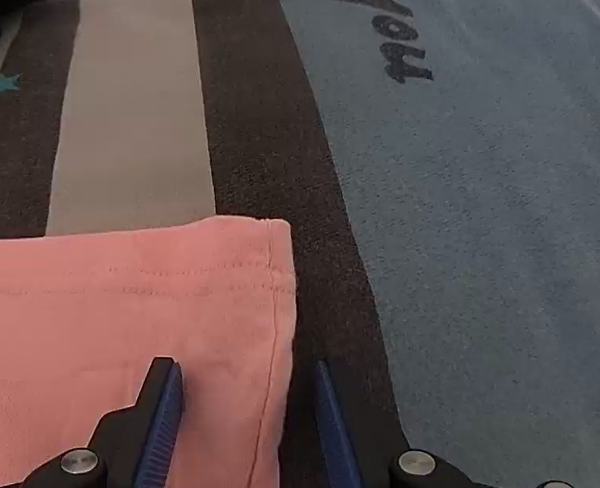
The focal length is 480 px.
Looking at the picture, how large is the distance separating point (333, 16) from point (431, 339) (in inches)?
5.67

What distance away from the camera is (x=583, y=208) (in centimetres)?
14.8

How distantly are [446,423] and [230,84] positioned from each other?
0.459 feet

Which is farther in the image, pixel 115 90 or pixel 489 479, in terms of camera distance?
pixel 115 90

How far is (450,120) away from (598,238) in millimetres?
68

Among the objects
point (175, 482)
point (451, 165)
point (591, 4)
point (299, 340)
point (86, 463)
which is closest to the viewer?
point (86, 463)

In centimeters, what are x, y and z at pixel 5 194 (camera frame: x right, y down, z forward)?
(-11.1, -1.9, 15.8)

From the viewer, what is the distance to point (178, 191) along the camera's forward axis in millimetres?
154

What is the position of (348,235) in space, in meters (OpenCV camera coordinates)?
(0.015, -0.003, 0.146)

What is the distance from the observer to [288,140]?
0.16 m

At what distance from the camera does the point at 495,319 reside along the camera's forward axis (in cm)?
13.2

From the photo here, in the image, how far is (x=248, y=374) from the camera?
120 millimetres

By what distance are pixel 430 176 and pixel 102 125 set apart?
0.398 ft

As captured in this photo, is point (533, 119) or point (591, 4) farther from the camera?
point (591, 4)

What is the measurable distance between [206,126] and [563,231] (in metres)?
0.13

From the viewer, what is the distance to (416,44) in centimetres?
18.7

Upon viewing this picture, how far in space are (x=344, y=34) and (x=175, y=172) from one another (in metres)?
0.09

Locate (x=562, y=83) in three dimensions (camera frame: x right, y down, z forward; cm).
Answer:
(11.4, -6.8, 17.7)

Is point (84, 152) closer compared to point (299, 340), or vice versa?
point (299, 340)

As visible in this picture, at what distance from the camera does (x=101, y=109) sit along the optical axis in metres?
0.17

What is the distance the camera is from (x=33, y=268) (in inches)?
5.36

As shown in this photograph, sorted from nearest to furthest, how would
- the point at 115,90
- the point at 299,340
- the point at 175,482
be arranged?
the point at 175,482, the point at 299,340, the point at 115,90

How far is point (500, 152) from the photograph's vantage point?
0.523 ft
